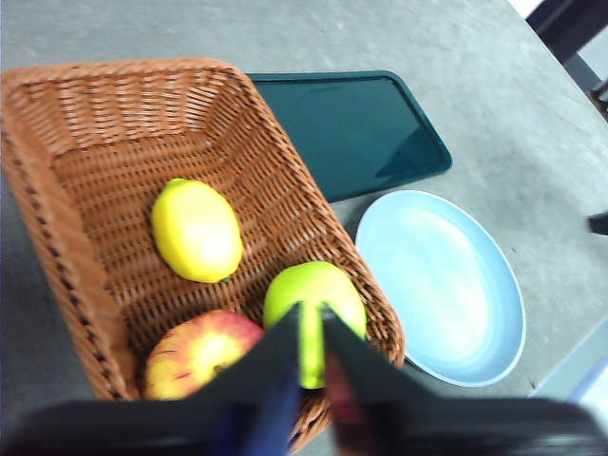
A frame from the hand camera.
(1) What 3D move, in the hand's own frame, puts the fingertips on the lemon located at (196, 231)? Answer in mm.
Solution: Measured from the fingertips in gripper coordinates, the lemon located at (196, 231) lies 75 millimeters left, 28 millimeters down and 147 millimeters forward.
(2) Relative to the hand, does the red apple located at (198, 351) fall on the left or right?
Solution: I'm going with left.
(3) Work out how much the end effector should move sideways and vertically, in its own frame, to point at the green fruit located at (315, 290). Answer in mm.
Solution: The alignment correction needed for the green fruit located at (315, 290) in gripper coordinates is 3 millimeters right and 65 millimeters down.
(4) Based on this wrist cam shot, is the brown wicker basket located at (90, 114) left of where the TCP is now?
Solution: Yes.
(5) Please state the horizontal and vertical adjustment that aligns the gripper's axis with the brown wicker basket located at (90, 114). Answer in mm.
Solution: The gripper should go 165 millimeters left and 38 millimeters up.
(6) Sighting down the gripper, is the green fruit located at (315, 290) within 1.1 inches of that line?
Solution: No.
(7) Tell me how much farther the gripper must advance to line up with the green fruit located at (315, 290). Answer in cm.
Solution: 13 centimeters or so.
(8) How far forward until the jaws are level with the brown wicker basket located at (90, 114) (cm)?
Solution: The brown wicker basket located at (90, 114): 22 centimeters.
